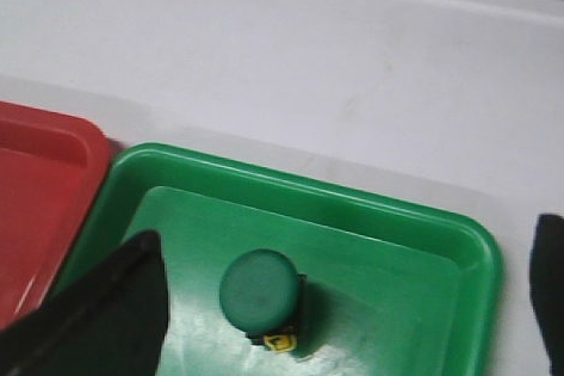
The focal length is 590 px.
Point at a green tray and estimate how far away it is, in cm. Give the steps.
Position in the image: (406, 275)
Endpoints: (71, 255), (486, 351)
Apparent size = sqrt((486 - 71)^2 + (351 - 255)^2) = 426 px
Real size ≈ 24.0 cm
Depth = focal length * real size / apparent size = 590 * 24.0 / 426 = 33.2 cm
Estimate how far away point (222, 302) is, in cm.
27.8
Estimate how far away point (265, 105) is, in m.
0.414
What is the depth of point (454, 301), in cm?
34.2
